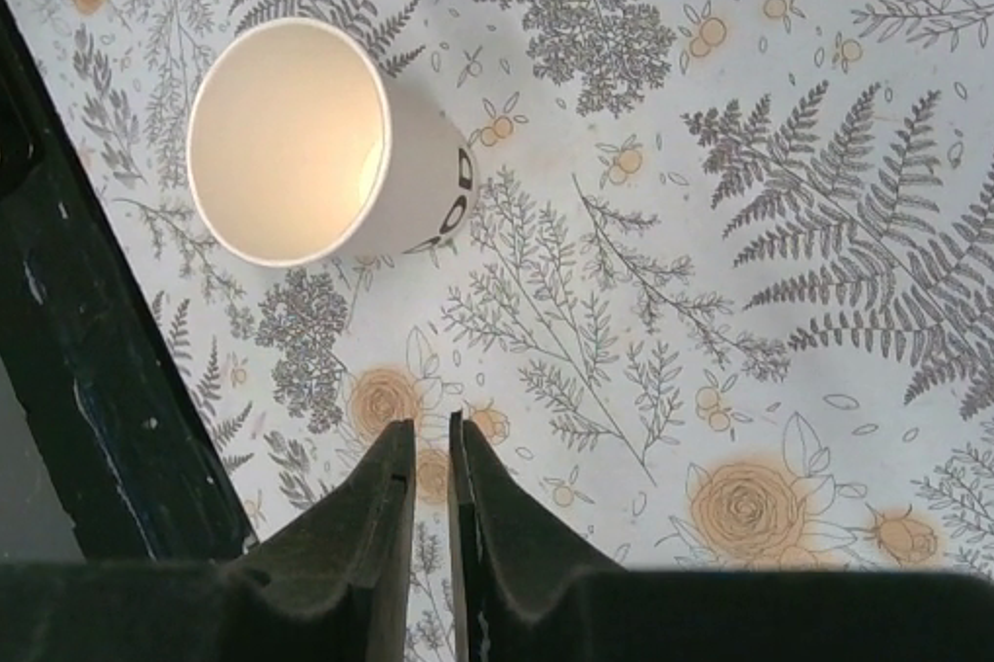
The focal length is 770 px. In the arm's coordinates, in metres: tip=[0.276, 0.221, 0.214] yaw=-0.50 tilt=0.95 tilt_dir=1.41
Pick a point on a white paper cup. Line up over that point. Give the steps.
White paper cup: at (317, 159)
Spot straight below the gripper: (632, 383)
Error right in the image ≈ -0.125 m
Error up in the image ≈ 0.098 m
Image right, in the arm's axes = (cos(yaw), sin(yaw)) = (cos(-0.50), sin(-0.50)) = (0.878, -0.479)
Image up, in the arm's axes = (-sin(yaw), cos(yaw)) = (0.479, 0.878)
Move = error right × image right + error up × image up = -0.125 × (0.878, -0.479) + 0.098 × (0.479, 0.878) = (-0.063, 0.146) m
New position = tip + move = (0.276, 0.221) + (-0.063, 0.146) = (0.213, 0.367) m
Distance to move = √((-0.063)² + 0.146²) = 0.159 m
Lined up to begin with (within 0.02 m)? 0.159 ≥ 0.02, so no
